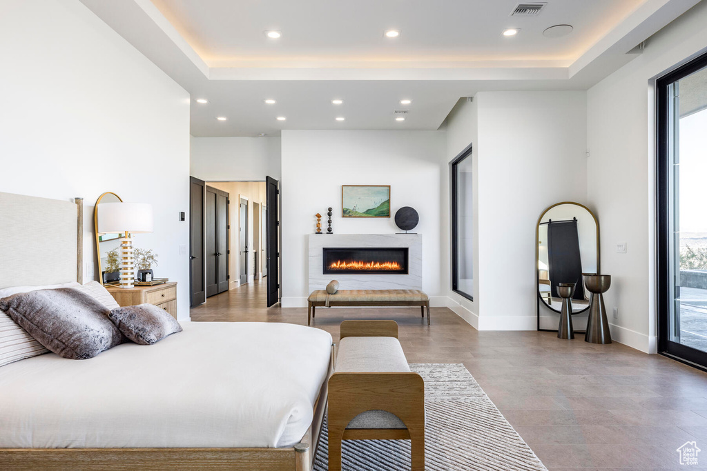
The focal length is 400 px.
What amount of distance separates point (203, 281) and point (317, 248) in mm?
2272

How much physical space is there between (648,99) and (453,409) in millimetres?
3528

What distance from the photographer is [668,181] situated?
3.77 m

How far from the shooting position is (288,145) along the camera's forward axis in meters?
6.76

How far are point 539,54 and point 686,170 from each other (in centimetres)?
197

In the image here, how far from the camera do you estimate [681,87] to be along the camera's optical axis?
3637mm

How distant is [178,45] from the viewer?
12.5ft

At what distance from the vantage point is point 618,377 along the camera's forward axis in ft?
10.5

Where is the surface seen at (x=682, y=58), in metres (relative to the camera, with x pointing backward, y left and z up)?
(-3.46, -2.81, 1.51)

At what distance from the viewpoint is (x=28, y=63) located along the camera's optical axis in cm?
261

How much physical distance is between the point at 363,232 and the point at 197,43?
369 centimetres

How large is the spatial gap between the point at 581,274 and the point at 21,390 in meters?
4.99

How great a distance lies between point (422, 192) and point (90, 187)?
488cm

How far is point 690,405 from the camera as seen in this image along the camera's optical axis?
8.71 feet

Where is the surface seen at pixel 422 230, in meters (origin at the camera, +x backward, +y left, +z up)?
(-6.82, -1.17, 0.08)

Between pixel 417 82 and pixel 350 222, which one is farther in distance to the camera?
pixel 350 222

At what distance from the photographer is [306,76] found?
181 inches

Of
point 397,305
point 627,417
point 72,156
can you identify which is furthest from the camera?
point 397,305

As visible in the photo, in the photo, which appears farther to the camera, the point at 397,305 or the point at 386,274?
the point at 386,274

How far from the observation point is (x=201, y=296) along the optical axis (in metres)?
7.12

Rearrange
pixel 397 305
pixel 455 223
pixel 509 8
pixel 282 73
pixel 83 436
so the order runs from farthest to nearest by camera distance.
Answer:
pixel 455 223 → pixel 397 305 → pixel 282 73 → pixel 509 8 → pixel 83 436

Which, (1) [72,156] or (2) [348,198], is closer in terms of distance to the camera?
(1) [72,156]

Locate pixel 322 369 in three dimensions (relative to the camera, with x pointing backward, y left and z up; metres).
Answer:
(-2.00, 0.15, -0.67)
